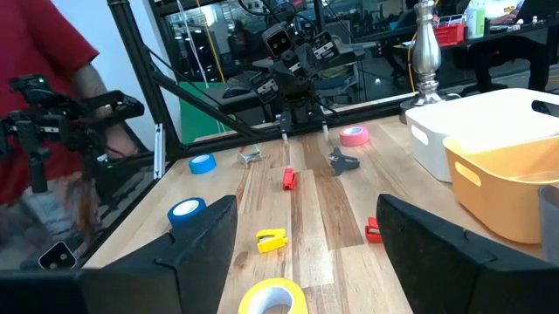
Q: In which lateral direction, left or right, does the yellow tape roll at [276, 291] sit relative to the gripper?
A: I'd say left.
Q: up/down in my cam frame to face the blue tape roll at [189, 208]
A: Go down.
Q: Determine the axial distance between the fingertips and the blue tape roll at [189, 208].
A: About 305 millimeters.
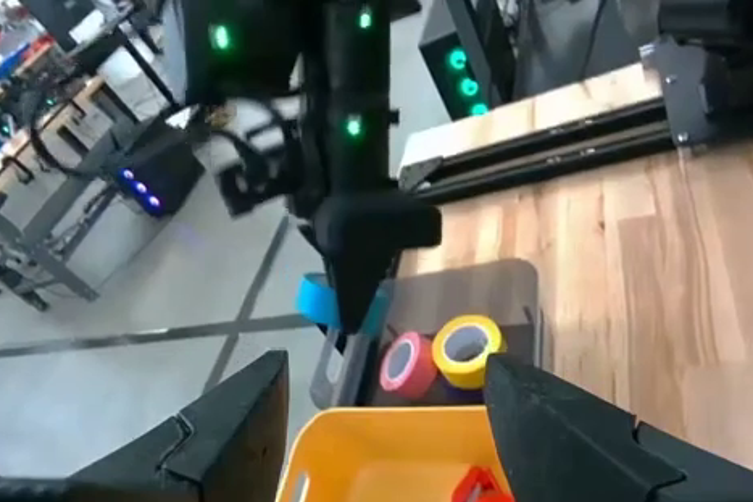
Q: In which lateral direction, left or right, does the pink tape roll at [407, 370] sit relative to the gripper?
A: I'd say right.
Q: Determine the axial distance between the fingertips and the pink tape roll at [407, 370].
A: About 318 millimeters.
